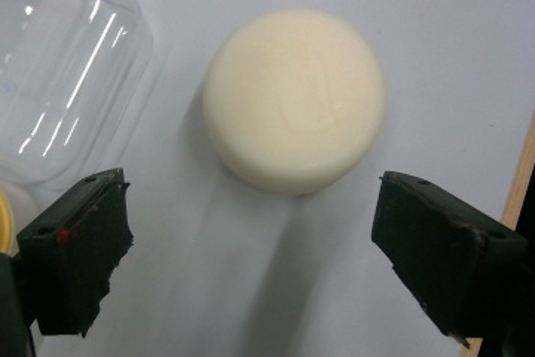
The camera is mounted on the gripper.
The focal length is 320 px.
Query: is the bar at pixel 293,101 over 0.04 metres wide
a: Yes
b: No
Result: a
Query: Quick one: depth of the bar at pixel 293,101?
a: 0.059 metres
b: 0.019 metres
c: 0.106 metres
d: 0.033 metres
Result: c
